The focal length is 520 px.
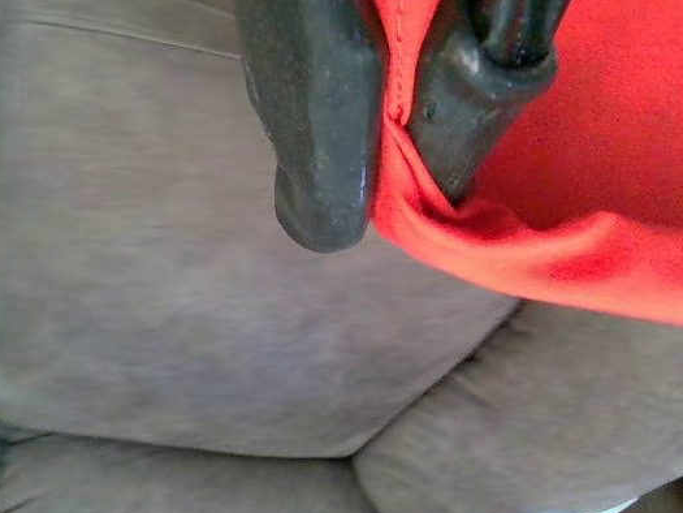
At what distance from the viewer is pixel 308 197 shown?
7.2 cm

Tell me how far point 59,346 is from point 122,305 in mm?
98

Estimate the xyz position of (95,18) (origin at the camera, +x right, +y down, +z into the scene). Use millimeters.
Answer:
(-160, -154, 342)

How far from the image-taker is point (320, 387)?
0.563m

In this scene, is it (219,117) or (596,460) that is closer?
(219,117)

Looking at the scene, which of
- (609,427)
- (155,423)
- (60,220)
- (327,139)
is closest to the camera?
(327,139)

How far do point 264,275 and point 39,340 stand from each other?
232 millimetres

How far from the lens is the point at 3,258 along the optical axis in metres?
0.426

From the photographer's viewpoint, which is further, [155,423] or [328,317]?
[155,423]

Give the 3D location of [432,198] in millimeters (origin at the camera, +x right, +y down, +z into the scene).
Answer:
(12, -7, 66)

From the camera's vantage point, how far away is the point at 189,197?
1.288ft

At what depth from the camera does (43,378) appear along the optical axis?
1.755 ft

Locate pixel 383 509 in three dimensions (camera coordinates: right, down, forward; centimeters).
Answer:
(5.9, 35.7, 71.2)

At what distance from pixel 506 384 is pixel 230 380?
0.950 feet

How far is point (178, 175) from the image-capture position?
383 mm

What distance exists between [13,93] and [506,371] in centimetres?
48.7

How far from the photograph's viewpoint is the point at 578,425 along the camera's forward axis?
49.2 centimetres

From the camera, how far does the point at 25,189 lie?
1.271ft

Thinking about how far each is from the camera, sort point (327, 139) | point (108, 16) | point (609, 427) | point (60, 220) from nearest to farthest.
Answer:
1. point (327, 139)
2. point (108, 16)
3. point (60, 220)
4. point (609, 427)

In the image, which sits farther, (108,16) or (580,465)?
(580,465)

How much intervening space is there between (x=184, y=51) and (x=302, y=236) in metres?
0.320

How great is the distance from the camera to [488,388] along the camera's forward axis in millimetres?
548

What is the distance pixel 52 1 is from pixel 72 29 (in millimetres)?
18
